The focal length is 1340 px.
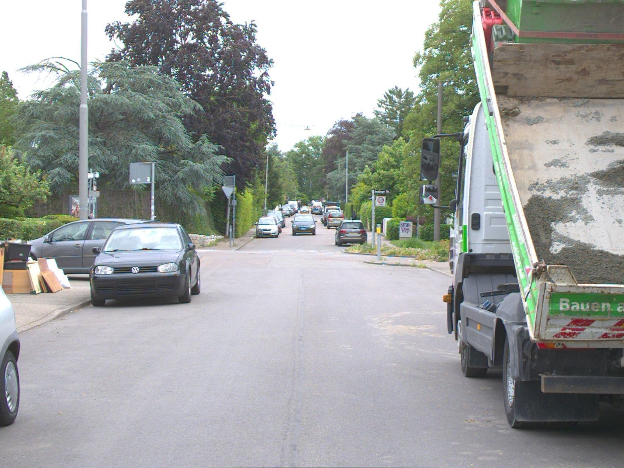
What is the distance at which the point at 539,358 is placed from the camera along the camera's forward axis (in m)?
8.66

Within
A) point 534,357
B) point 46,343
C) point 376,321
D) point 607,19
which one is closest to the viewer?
point 534,357

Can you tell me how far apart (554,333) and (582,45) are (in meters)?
3.40

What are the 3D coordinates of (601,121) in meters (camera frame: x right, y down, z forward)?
(2.24, -0.87, 10.35)

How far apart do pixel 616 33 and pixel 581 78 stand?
0.44m

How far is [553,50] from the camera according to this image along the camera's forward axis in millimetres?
10329

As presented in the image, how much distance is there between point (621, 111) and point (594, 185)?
3.71ft

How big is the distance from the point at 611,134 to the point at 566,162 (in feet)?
2.07

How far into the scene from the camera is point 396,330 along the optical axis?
1769cm

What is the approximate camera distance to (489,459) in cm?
844

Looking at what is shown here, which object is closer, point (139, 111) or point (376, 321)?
point (376, 321)

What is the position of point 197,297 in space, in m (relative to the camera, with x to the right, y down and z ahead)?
(-1.97, 1.09, 23.06)

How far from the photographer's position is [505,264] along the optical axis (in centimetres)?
1230

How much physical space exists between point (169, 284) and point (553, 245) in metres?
14.5

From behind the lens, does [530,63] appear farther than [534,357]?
Yes

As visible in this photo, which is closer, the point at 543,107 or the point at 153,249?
the point at 543,107

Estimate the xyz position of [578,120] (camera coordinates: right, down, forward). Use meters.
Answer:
(2.06, -0.87, 10.33)

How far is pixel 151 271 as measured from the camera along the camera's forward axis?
22731mm

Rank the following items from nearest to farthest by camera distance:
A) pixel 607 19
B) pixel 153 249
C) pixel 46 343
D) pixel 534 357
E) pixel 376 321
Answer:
pixel 534 357 → pixel 607 19 → pixel 46 343 → pixel 376 321 → pixel 153 249

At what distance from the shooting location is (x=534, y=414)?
896 centimetres

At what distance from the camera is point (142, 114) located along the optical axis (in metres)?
71.8

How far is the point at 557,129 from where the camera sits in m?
10.2

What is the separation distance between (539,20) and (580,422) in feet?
10.4
